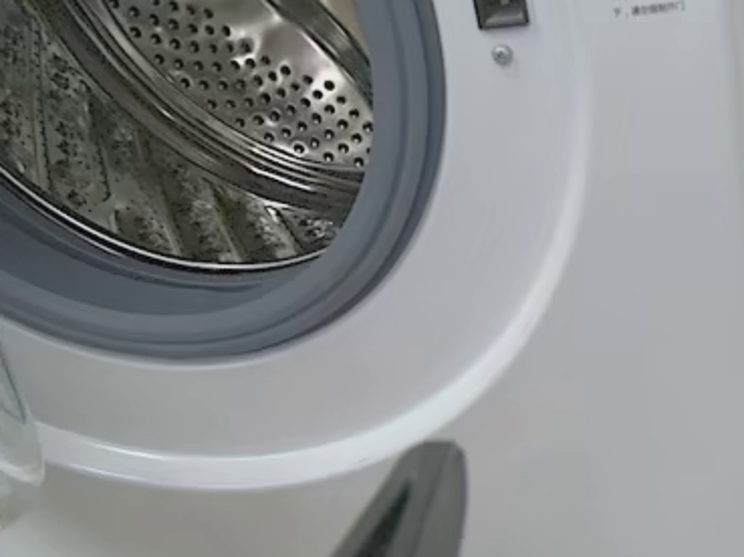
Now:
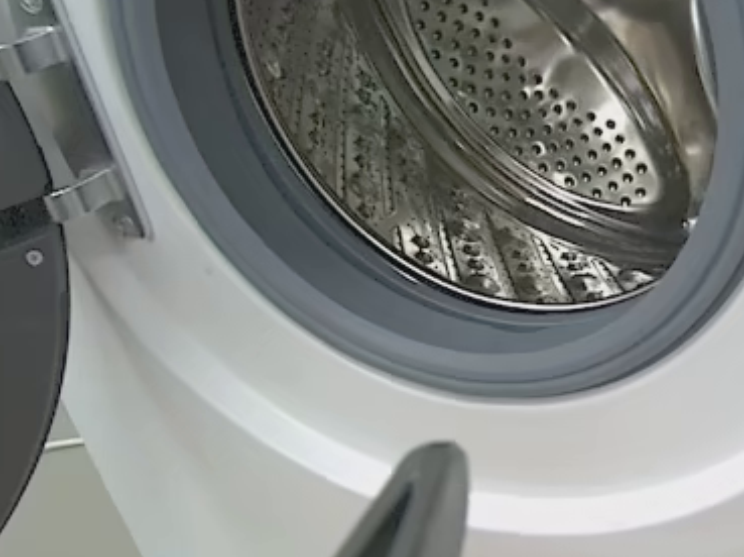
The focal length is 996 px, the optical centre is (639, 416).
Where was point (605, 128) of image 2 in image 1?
[324, 90]
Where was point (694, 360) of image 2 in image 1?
[398, 290]
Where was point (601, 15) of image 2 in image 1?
out of view
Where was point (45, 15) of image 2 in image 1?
out of view
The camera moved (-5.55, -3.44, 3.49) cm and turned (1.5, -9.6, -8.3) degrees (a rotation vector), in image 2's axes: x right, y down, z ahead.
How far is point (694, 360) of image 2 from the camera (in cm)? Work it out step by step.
Same point in image 1: (398, 290)
Lens distortion: small
With the camera's turn undone = (398, 290) rotated by (-1.5, 9.6, 8.3) degrees = (587, 298)
Shift in x = 587 - 694 = -107 px
Pixels from centre = 587 - 639 = -52 px
Depth = (focal length * move right - pixels from centre * move ahead) / shift = (996 * (-5.55) - (-52) * 3.49) / (-107) = (-5527.8 - (-181.48)) / (-107) = -5346.32 / (-107) = 50.0 cm
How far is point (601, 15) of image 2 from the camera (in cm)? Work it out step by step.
Same point in image 1: out of view, so can't triangulate
Depth ~ 79.5 cm
